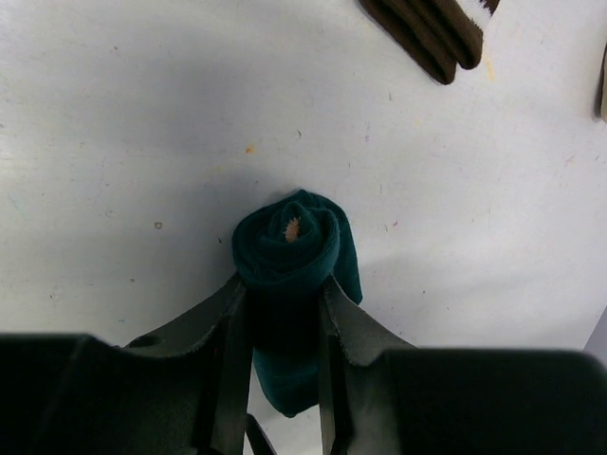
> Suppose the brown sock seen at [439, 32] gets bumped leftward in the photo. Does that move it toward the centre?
yes
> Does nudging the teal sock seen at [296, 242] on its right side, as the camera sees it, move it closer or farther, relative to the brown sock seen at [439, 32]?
farther
